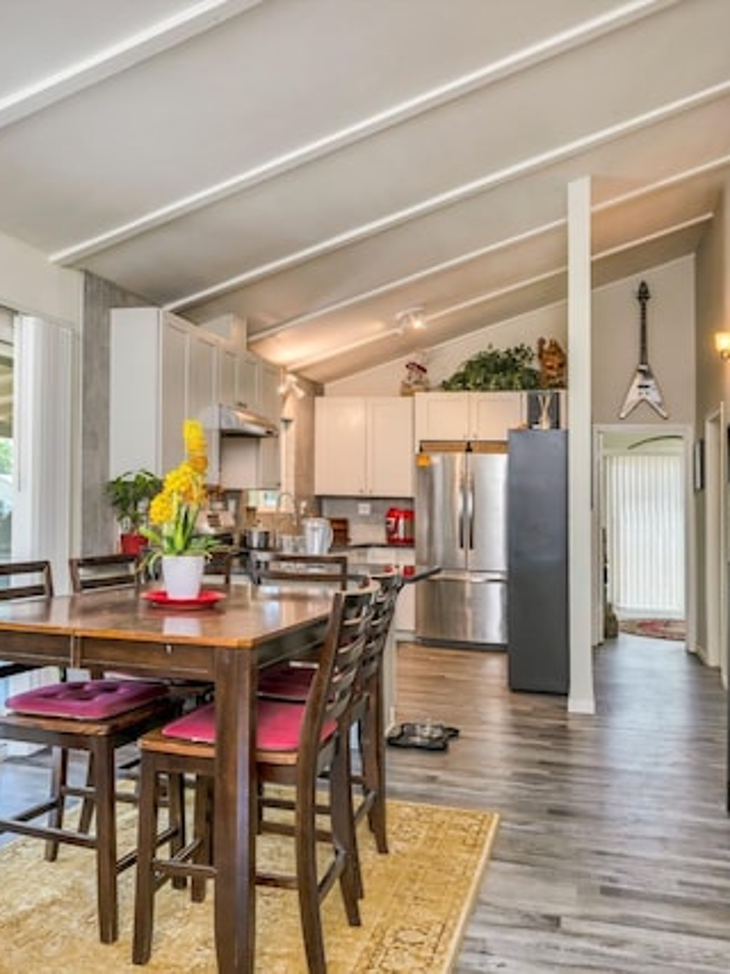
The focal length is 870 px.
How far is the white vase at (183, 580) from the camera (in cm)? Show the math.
Edge pixels: (183, 555), (183, 600)
Actual span ≈ 14.3 cm
Apparent span = 600 - 555 = 45 px
Depth = focal length · actual span / apparent span = 870 · 14.3 / 45 = 276.5 cm
